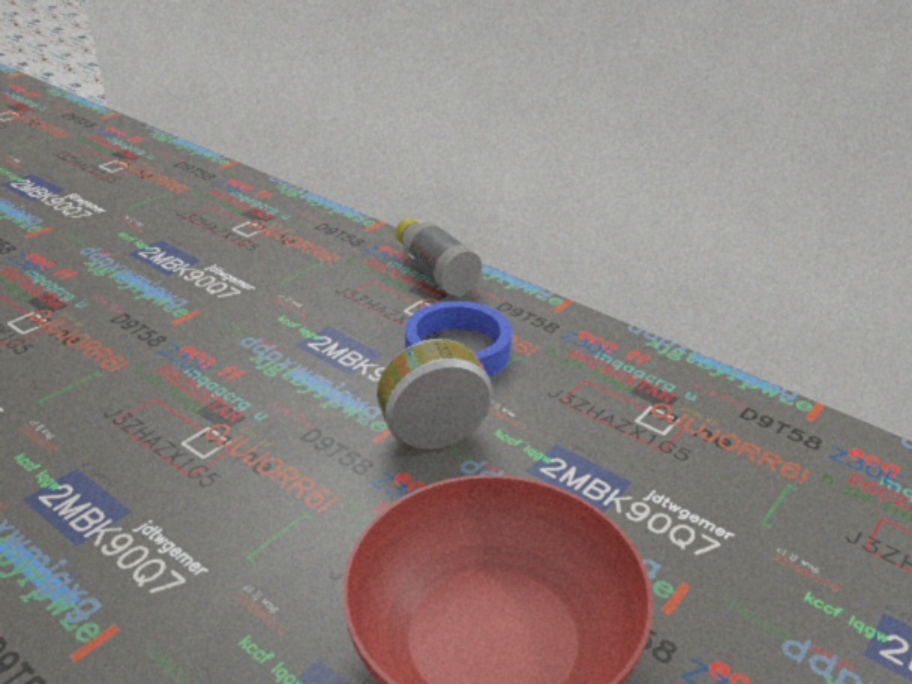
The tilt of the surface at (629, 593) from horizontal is 64 deg.
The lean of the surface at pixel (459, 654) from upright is 90 deg.
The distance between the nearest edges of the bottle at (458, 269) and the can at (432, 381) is 18.2 cm.
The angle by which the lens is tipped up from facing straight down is 56 deg.
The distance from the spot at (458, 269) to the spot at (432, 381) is 24.2 cm.
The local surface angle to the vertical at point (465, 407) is 0 deg.
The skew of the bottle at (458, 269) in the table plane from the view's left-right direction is 57 deg.
